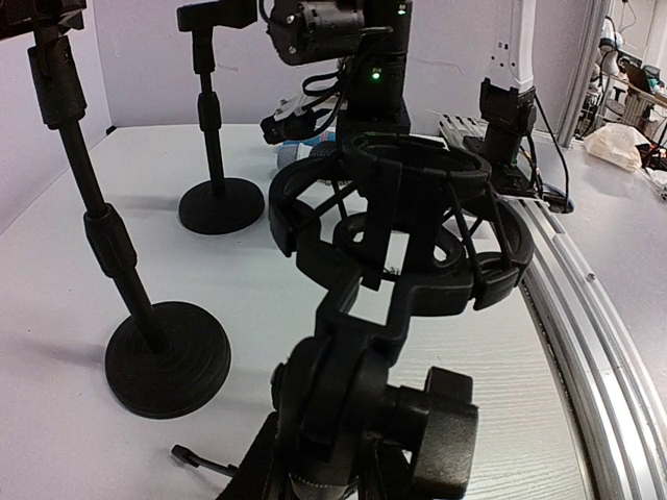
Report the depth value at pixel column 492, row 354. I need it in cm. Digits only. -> 28.2
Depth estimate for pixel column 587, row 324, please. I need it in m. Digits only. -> 0.291
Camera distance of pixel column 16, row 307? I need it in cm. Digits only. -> 28.9
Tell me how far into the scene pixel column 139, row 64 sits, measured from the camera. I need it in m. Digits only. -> 0.623
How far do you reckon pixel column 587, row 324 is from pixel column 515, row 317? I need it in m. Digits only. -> 0.085
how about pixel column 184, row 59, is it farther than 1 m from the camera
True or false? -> False
